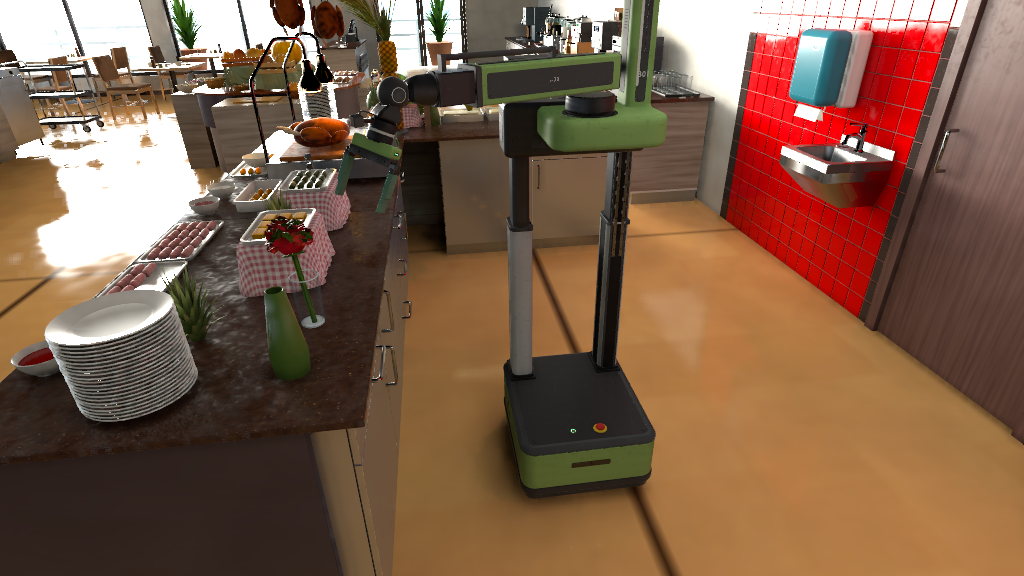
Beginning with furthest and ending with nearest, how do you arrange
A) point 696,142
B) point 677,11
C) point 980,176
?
point 677,11 > point 696,142 > point 980,176

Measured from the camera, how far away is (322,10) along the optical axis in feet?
9.082

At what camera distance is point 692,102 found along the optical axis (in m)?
4.547

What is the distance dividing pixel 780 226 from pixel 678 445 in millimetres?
2157

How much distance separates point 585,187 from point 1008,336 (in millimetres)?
2346

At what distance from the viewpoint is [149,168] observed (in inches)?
244.29

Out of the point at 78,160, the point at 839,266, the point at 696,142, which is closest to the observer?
the point at 839,266

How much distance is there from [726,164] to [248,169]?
345.4 centimetres

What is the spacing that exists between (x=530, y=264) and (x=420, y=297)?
61.17 inches

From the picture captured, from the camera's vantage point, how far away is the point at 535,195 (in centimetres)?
381.3

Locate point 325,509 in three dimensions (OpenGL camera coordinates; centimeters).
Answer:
(-44.0, -52.3, -132.2)

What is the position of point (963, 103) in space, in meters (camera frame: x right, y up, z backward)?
(1.949, 0.796, -2.418)

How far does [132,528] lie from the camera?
49.26 inches

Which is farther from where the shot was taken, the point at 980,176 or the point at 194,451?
the point at 980,176

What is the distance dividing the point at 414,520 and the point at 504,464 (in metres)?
0.409

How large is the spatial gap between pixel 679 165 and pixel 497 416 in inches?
125.80

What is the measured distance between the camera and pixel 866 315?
10.066ft

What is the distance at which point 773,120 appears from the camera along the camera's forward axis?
376.7 centimetres

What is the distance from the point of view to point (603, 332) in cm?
220.1

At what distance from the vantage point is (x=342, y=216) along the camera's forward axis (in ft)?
7.142

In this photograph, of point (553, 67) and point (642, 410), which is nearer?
point (553, 67)

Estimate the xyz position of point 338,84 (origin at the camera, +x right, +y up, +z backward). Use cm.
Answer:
(-183.0, 214.6, -591.0)

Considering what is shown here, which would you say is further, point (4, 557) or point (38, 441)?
point (4, 557)
